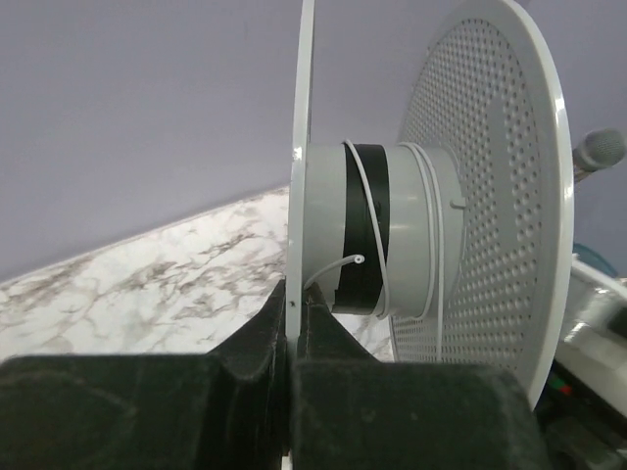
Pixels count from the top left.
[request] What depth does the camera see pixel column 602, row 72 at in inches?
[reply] 24.7
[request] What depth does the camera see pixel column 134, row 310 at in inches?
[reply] 23.9
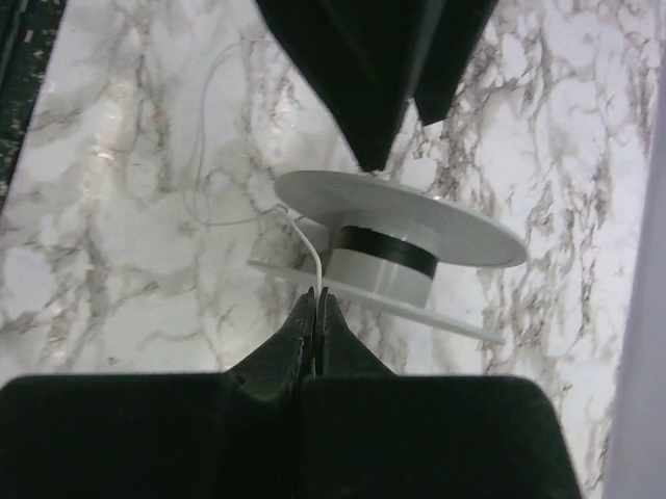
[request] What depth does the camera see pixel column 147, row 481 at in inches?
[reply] 1.1
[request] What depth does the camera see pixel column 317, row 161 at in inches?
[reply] 16.3
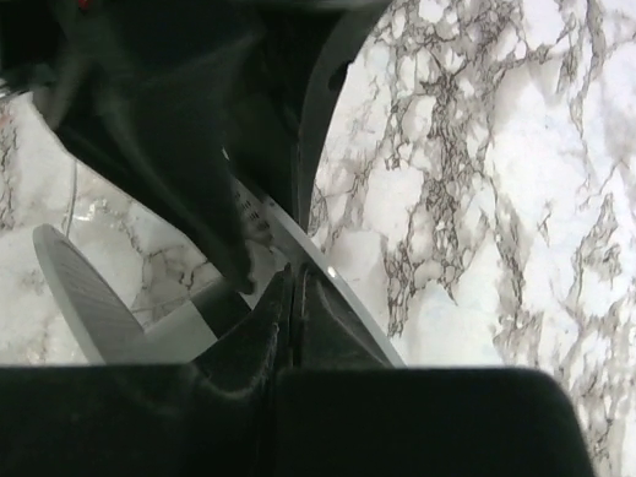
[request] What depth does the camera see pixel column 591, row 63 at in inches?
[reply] 15.6
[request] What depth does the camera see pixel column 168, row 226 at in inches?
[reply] 12.6
